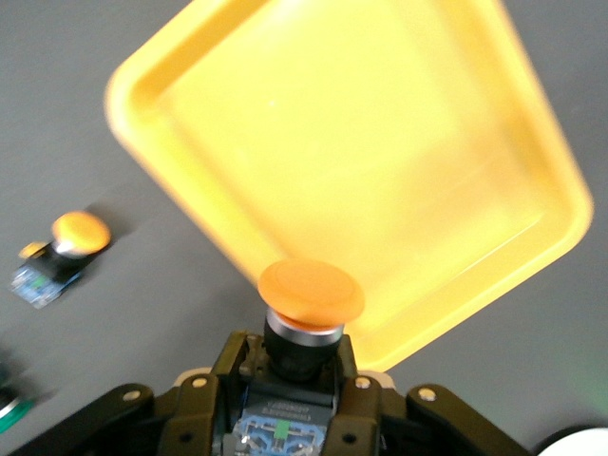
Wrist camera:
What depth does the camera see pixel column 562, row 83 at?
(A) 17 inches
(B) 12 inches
(B) 12 inches
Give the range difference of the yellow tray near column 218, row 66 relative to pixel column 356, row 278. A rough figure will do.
-3 inches.
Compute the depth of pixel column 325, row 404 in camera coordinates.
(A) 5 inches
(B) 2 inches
(A) 5 inches
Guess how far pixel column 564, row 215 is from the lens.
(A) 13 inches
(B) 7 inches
(A) 13 inches
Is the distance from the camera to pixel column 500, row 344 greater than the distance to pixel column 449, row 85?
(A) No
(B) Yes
(B) Yes
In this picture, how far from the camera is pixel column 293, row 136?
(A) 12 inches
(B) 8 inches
(A) 12 inches
